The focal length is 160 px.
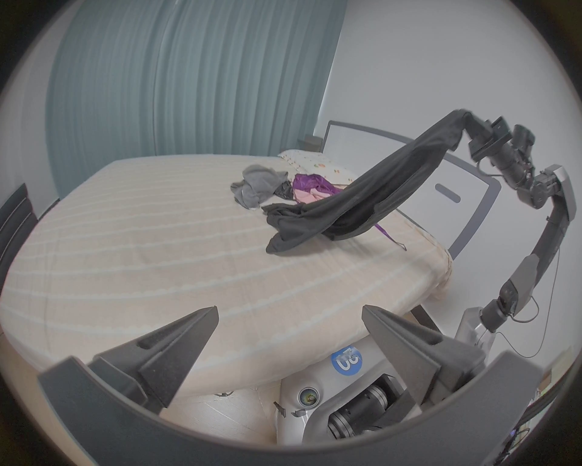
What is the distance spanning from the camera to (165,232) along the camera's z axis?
374 mm

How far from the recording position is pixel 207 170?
817mm

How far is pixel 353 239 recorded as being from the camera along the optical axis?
539 mm

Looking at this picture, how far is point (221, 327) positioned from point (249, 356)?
0.233 feet

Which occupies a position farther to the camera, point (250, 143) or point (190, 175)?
point (250, 143)

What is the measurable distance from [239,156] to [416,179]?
128.8cm

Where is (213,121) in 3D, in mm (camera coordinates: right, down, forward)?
(-743, -1070, 1223)

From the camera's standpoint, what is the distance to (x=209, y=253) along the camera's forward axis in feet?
1.19

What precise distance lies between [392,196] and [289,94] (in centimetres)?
172.4

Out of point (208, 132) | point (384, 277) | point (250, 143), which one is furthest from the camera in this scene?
point (250, 143)

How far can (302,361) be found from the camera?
0.767 ft

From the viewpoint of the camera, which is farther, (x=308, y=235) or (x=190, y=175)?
(x=190, y=175)

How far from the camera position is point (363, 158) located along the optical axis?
105.5 cm

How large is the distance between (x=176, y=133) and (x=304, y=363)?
1872mm

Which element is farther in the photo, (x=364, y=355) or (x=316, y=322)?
(x=364, y=355)

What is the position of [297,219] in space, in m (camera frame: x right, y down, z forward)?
(0.020, -0.036, 0.431)

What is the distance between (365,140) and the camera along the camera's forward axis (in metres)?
1.01

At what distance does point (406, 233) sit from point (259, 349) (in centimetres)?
81.0

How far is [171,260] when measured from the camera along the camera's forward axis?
0.31 meters

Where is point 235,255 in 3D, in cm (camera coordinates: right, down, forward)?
(-13.8, 5.6, 37.7)

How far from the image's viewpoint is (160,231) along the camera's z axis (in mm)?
372

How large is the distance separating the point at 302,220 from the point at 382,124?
41.29 inches

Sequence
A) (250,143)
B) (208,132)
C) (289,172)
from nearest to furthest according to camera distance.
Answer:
(289,172), (208,132), (250,143)
